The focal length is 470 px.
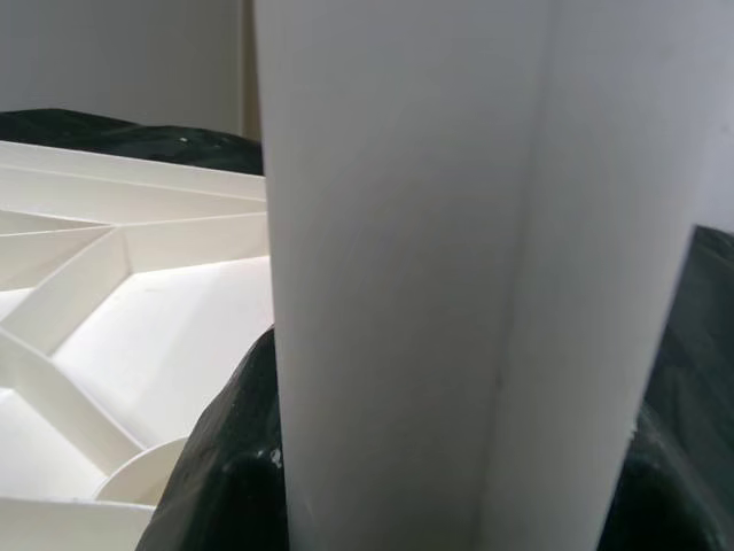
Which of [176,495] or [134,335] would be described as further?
[134,335]

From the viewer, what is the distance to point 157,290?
23.3cm

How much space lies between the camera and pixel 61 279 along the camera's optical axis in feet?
0.69

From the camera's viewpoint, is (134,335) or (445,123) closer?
(445,123)

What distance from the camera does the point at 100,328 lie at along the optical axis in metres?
0.20

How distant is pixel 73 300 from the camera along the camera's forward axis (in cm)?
20.9

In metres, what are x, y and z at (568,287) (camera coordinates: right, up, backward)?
(0.022, -0.002, -0.051)

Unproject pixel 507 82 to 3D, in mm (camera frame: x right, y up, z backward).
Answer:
(13, 18, -44)

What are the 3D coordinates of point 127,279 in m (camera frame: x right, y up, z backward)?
(-0.125, -0.005, -0.241)

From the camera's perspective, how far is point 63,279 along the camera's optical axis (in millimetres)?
211

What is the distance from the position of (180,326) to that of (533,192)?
19.4 cm

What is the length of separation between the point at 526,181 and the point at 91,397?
166mm

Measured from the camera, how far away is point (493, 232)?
0.159 feet

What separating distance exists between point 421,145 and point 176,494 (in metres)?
0.05

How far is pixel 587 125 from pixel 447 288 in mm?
22

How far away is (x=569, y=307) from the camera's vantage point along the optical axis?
52 mm

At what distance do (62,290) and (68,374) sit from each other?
0.06 meters

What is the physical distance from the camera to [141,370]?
0.18 metres

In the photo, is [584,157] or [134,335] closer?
[584,157]

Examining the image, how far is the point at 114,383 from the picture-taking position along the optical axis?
0.17 meters

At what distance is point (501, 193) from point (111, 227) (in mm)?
254
